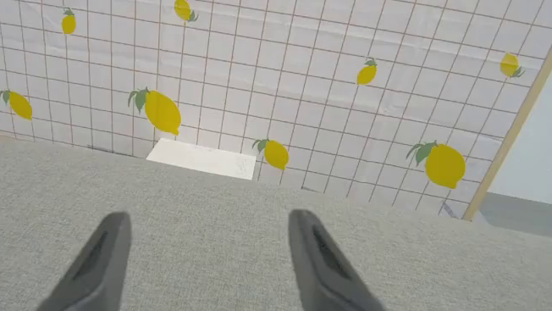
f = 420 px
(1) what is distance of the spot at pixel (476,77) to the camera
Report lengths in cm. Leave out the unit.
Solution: 83.8
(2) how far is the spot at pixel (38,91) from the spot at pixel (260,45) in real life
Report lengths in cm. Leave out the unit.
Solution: 50.0
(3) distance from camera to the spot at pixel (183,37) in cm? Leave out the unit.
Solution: 80.9
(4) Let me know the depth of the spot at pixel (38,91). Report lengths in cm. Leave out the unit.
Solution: 85.9
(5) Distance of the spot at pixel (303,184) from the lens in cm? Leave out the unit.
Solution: 93.5
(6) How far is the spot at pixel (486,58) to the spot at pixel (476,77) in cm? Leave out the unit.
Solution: 3.4
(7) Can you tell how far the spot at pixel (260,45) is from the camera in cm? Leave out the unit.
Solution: 81.6
